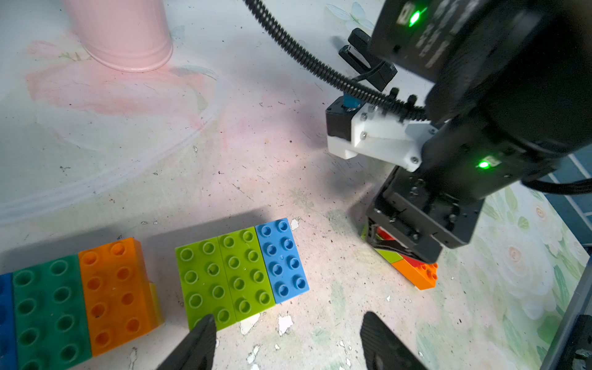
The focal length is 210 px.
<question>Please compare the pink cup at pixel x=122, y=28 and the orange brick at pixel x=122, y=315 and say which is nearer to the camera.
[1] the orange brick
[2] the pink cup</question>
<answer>[1] the orange brick</answer>
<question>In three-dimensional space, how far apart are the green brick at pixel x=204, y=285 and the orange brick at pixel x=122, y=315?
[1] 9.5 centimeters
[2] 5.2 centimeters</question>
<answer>[2] 5.2 centimeters</answer>
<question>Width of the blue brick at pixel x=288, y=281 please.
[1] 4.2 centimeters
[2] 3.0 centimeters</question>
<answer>[2] 3.0 centimeters</answer>
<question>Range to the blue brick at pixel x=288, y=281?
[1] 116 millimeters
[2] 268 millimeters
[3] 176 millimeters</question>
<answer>[3] 176 millimeters</answer>
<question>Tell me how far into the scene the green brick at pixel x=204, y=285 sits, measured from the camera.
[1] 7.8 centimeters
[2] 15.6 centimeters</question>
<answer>[2] 15.6 centimeters</answer>
